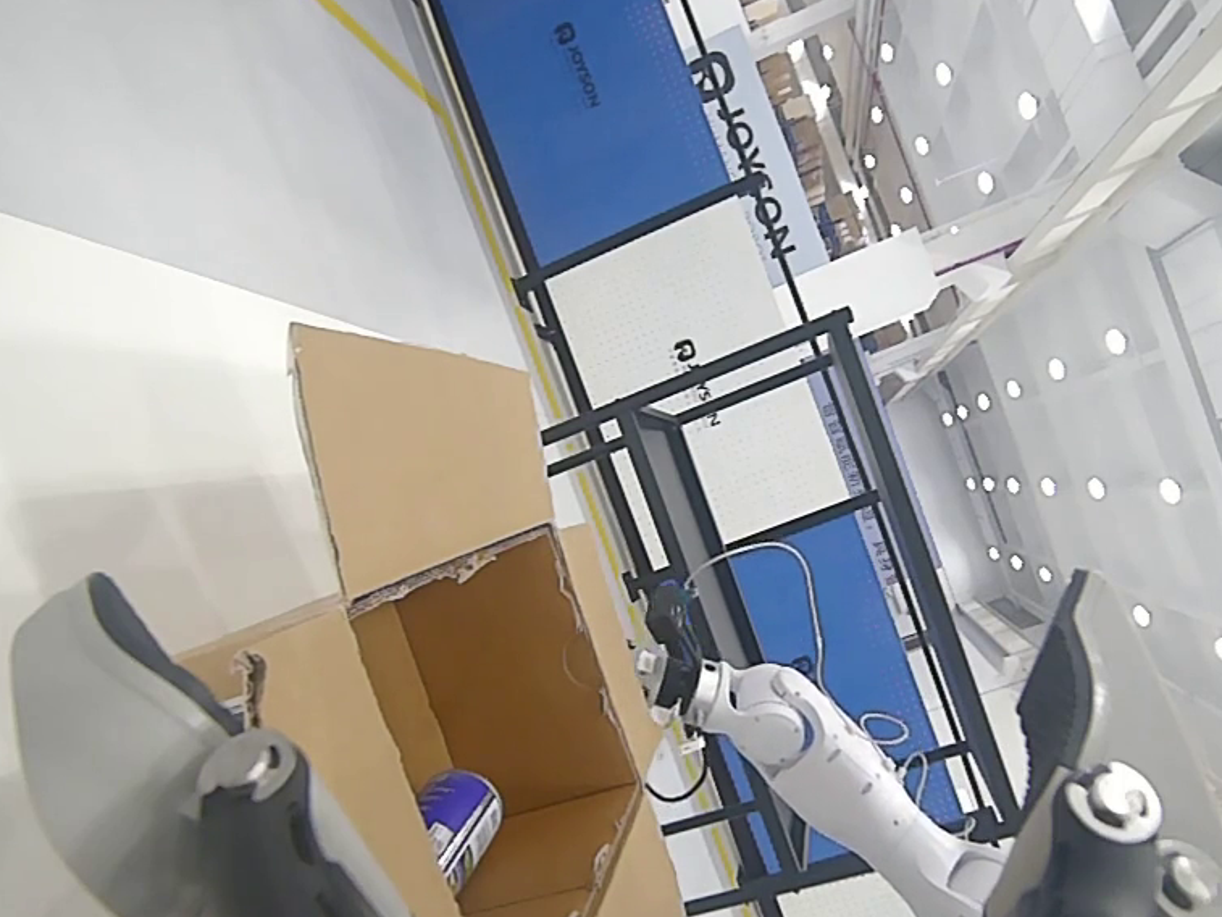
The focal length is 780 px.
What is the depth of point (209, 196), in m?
1.60
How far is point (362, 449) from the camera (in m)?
0.36
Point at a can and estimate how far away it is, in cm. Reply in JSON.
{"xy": [457, 817], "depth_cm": 53.0}
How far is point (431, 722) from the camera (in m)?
0.65
